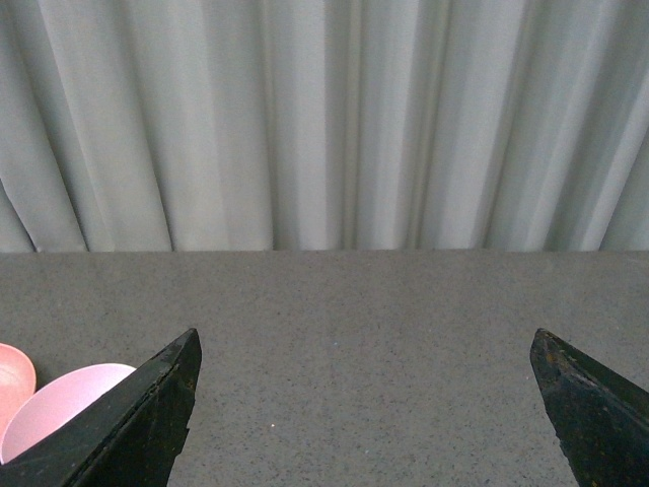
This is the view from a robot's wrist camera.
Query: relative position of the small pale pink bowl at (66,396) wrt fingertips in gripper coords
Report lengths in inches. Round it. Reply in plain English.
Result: Relative to the jaws and in their own frame, the small pale pink bowl at (66,396) is 10 inches to the left, 10 inches down and 7 inches forward.
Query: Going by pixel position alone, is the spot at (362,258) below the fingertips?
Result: No.
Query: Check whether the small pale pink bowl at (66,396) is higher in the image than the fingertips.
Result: No.
